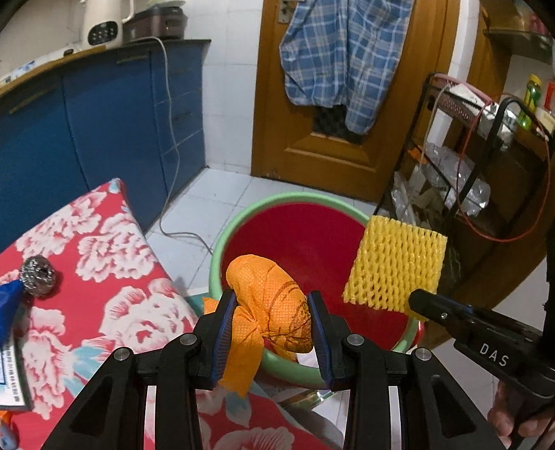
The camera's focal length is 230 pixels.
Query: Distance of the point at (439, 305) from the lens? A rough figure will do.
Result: 13 centimeters
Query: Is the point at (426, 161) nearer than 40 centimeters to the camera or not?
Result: no
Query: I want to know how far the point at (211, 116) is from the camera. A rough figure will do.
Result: 111 centimeters
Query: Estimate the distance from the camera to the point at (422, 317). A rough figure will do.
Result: 15 centimeters
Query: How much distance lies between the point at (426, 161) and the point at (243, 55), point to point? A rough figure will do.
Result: 92 centimeters
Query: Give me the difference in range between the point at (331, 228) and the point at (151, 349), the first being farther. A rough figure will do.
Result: 20 centimeters
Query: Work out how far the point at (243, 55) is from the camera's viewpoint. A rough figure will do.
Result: 86 centimeters
